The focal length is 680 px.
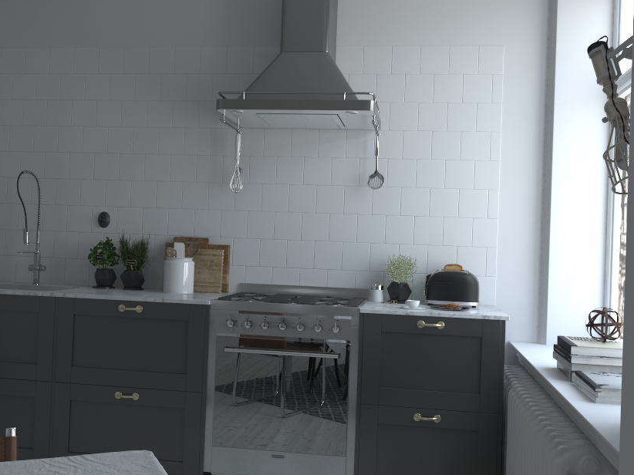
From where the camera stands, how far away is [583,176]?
149 inches

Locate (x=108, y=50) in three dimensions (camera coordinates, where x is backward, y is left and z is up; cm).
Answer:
(-430, 131, 118)

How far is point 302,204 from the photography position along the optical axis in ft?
13.4

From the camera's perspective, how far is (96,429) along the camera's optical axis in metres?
3.62

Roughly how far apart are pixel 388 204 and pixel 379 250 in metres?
0.27

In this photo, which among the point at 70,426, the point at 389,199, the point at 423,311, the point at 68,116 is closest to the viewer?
the point at 423,311

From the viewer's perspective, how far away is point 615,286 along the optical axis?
12.1 ft

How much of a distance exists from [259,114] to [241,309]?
41.3 inches

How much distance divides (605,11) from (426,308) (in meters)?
1.93

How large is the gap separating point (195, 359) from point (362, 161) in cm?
150

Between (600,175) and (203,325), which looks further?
(600,175)

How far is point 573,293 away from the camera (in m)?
3.78

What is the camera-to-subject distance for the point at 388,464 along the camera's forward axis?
3.40 m

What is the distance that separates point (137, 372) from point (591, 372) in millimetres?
2219

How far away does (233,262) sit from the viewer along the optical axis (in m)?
4.15

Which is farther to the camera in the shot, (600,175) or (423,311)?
(600,175)

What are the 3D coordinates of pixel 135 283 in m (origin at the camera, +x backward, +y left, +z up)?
(-4.07, 1.08, -0.27)

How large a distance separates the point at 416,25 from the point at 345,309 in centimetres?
177

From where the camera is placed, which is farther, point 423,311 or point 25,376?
point 25,376

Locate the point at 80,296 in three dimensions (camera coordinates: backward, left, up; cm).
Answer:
(-364, 126, -31)

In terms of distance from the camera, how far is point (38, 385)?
3665 millimetres

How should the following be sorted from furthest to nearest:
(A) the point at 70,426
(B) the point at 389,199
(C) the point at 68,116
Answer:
(C) the point at 68,116 > (B) the point at 389,199 > (A) the point at 70,426

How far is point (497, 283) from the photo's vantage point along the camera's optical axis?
12.9 ft
